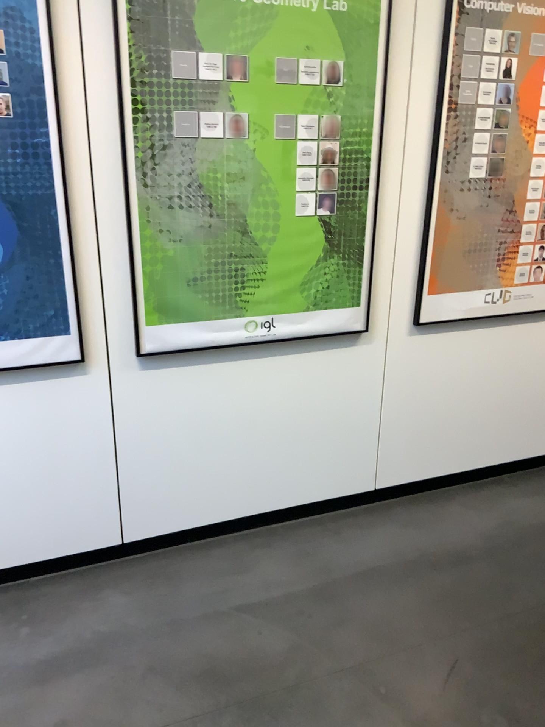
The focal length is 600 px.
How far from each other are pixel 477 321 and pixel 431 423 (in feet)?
1.63

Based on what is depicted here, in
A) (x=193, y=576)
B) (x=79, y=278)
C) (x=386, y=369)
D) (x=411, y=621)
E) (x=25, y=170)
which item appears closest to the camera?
(x=25, y=170)

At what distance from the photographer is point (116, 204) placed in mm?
1937

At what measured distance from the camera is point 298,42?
6.45ft

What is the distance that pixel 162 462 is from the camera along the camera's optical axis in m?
2.30

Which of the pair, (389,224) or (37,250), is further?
(389,224)

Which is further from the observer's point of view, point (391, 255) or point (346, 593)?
point (391, 255)

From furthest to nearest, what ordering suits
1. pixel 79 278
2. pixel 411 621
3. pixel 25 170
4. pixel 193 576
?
1. pixel 193 576
2. pixel 411 621
3. pixel 79 278
4. pixel 25 170

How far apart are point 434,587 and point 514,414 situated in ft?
3.38

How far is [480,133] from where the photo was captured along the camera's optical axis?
2309mm

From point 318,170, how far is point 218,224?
1.33 ft

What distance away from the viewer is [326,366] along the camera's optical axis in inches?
95.4

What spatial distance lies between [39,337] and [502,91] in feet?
6.26

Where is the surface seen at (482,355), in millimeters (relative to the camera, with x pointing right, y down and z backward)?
(945, -2, -2705)

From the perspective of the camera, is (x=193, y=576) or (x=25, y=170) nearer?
(x=25, y=170)

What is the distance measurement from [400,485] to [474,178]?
1369 mm

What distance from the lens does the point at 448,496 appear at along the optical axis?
2799mm

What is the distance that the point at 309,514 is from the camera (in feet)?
8.66

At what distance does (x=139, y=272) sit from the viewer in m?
2.02

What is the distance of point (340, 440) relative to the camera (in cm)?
257

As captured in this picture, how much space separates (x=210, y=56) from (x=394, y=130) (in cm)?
73

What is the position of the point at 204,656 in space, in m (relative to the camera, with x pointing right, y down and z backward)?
(-0.21, 0.96, -1.93)

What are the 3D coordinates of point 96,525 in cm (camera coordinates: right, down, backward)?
(-66, 64, -228)
